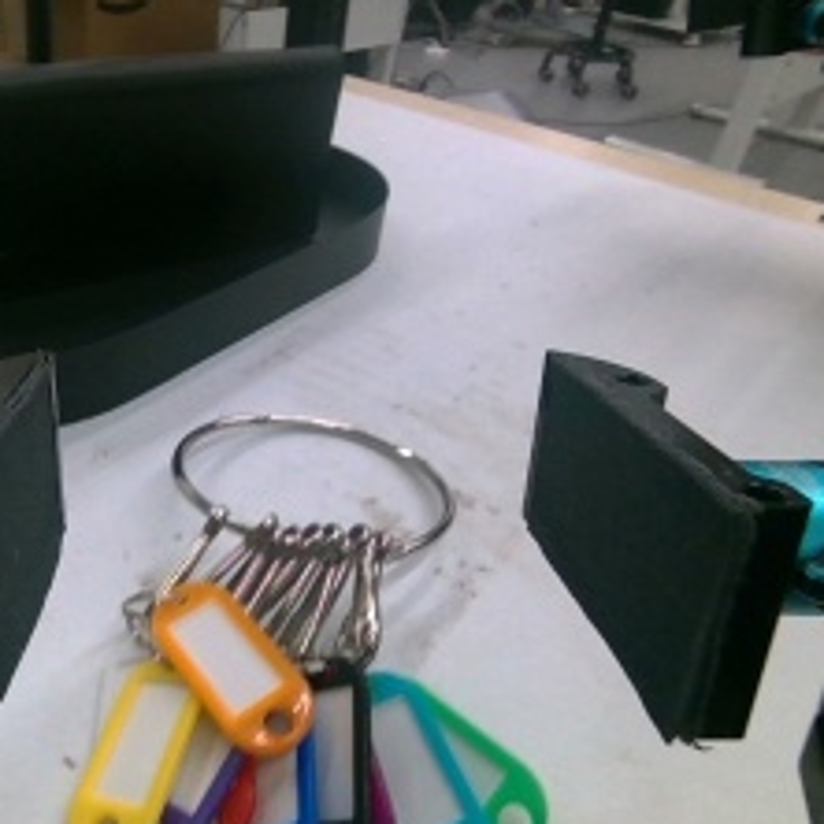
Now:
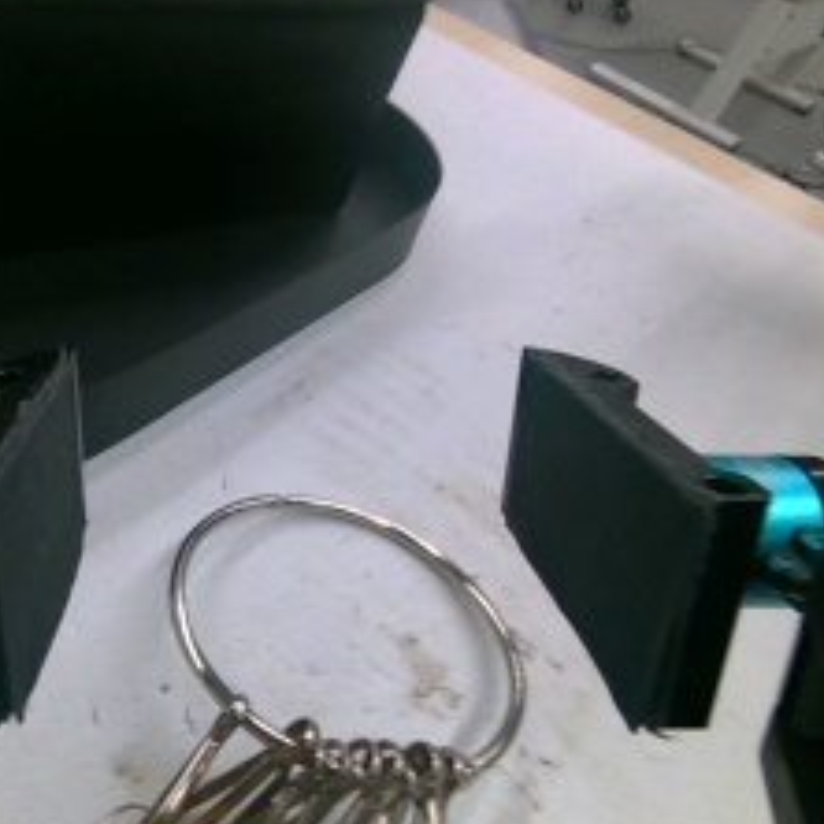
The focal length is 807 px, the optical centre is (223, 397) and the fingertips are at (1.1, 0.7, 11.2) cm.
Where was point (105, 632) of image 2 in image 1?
[132, 506]
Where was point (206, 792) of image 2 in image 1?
[196, 575]
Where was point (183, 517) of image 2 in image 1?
[185, 432]
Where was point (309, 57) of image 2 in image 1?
[262, 114]
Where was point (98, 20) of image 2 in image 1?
[97, 104]
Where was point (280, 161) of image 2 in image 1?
[252, 197]
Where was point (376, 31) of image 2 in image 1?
[309, 88]
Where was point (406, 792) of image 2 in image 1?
[343, 553]
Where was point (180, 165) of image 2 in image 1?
[172, 207]
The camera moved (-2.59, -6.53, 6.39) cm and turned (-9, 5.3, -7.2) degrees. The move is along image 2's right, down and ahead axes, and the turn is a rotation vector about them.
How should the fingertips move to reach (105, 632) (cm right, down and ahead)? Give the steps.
In image 1: (132, 506)
Lens distortion: small
With the camera's turn undone = (132, 506) rotated by (9, -5.3, 7.2) degrees = (51, 362)
Shift in y = 362 - 632 = -270 px
Pixels from centre = 362 - 397 = -35 px
Depth = (focal length · move down - pixels from centre · move ahead) / shift = (807 · (-6.53) - (-35) · 6.39) / (-270) = (-5269.71 - (-223.65)) / (-270) = -5046.06 / (-270) = 18.7 cm
Right of the camera = (x - centre x) · depth / focal length = (105 - 223) · 18.7 / 807 = -2.7 cm
Down from the camera = (y - centre y) · depth / focal length = (632 - 397) · 18.7 / 807 = 5.4 cm
Offset = (right, down, depth) - fingertips = (-2.7, 5.4, 18.7) - (1.1, 0.7, 11.2) = (-3.8, 4.7, 7.5) cm
If I closed now, would that point be between the fingertips? no
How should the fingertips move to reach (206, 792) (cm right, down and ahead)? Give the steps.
In image 1: (196, 575)
Lens distortion: small
With the camera's turn undone = (196, 575) rotated by (9, -5.3, 7.2) degrees = (108, 437)
Shift in y = 437 - 792 = -355 px
Pixels from centre = 437 - 397 = 40 px
Depth = (focal length · move down - pixels from centre · move ahead) / shift = (807 · (-6.53) - 40 · 6.39) / (-355) = (-5269.71 - 255.6) / (-355) = -5525.31 / (-355) = 15.6 cm
Right of the camera = (x - centre x) · depth / focal length = (206 - 223) · 15.6 / 807 = -0.3 cm
Down from the camera = (y - centre y) · depth / focal length = (792 - 397) · 15.6 / 807 = 7.6 cm
Offset = (right, down, depth) - fingertips = (-0.3, 7.6, 15.6) - (1.1, 0.7, 11.2) = (-1.4, 6.9, 4.4) cm
If I closed now, would that point be between the fingertips? no
